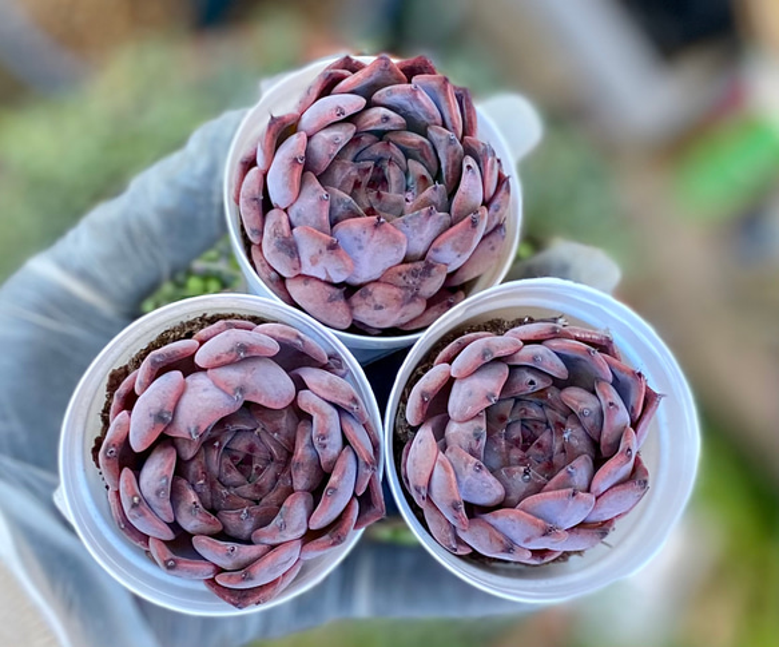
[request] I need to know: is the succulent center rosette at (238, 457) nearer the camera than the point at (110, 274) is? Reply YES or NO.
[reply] YES
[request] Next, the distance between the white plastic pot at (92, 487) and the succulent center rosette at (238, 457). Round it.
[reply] about 4 cm
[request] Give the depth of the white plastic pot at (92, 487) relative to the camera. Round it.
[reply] about 25 cm
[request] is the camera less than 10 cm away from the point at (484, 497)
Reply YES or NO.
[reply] NO
